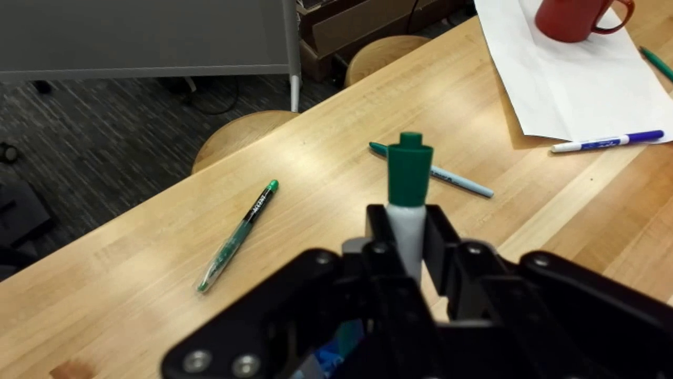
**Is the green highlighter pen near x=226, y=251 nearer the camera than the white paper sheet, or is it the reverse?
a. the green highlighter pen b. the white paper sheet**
a

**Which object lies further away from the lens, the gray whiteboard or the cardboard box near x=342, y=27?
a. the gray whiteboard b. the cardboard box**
b

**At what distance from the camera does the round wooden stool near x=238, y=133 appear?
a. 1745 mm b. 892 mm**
b

